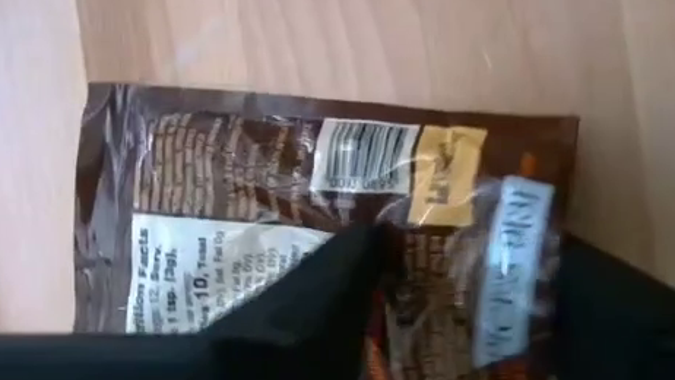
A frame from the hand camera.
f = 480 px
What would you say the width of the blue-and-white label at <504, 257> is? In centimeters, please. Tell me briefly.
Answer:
For the blue-and-white label at <504, 257>, the width is 1.1 cm.
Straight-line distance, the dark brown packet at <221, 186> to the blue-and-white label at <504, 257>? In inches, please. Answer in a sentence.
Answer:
The real-world distance between the dark brown packet at <221, 186> and the blue-and-white label at <504, 257> is approximately 2.5 in.
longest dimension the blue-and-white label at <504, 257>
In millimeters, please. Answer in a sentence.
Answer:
The longest side of the blue-and-white label at <504, 257> is approximately 35 mm.
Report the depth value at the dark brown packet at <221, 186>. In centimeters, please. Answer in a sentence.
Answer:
Relative to the camera, the dark brown packet at <221, 186> sits at a depth of 10.7 cm.
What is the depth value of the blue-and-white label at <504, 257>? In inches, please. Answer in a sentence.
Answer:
Along the camera's viewing axis, the blue-and-white label at <504, 257> is 3.4 in out.
